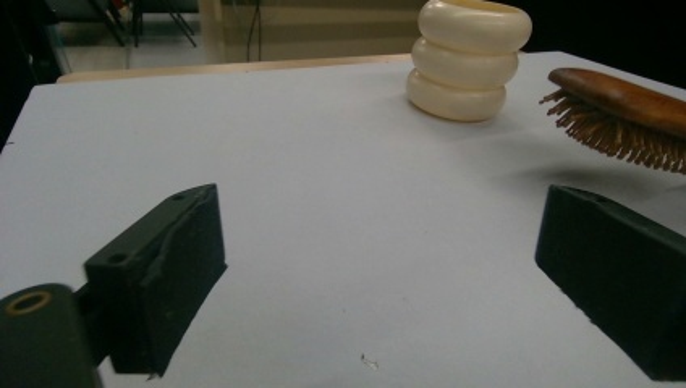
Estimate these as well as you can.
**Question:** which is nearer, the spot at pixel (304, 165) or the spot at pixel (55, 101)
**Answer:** That's the spot at pixel (304, 165).

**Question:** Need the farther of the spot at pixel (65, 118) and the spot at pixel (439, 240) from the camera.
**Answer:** I think the spot at pixel (65, 118).

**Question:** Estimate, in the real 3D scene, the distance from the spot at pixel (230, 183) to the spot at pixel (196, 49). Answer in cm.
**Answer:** Roughly 296.5 centimeters in a straight line.

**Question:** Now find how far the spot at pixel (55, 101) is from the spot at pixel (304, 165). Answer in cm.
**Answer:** The distance is about 24.7 centimeters.

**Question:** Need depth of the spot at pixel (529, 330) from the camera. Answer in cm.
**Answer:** 16.3 centimeters or so.

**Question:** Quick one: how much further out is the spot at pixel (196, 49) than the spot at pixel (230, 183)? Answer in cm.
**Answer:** 251.7 centimeters more distance.

